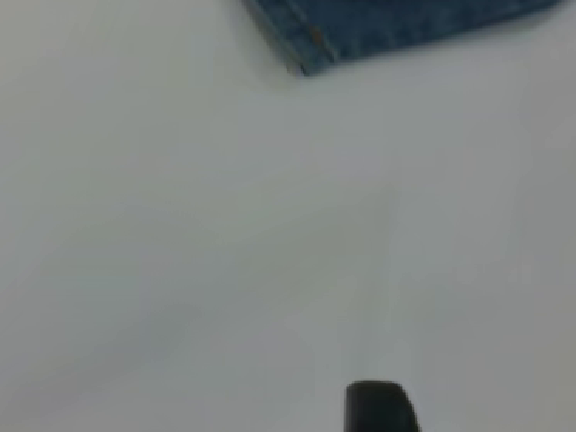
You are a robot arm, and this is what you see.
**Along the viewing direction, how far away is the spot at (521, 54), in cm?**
Approx. 50.3 cm.

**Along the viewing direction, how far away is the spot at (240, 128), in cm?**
Approx. 49.1 cm.

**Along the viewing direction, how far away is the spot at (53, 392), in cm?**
Approx. 44.1 cm.

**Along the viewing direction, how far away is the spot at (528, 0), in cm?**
Approx. 50.0 cm.

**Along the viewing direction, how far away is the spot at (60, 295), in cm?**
Approx. 45.9 cm.

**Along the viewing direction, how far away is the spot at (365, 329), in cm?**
Approx. 44.9 cm.

